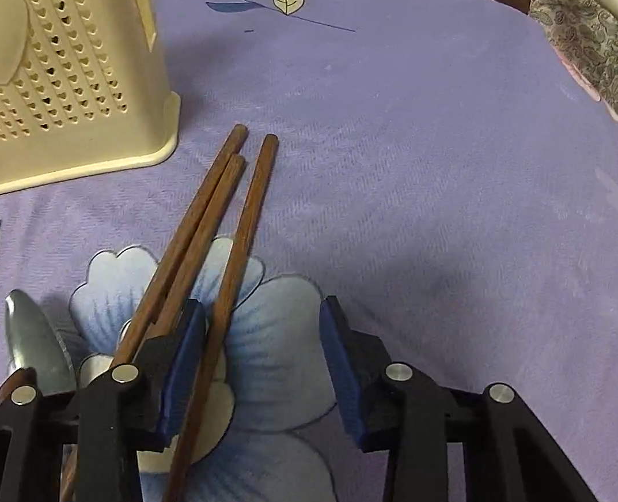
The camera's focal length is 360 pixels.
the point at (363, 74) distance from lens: 20 centimetres
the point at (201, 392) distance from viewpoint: 11 centimetres
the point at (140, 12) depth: 12 centimetres
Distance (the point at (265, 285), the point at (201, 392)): 5 centimetres
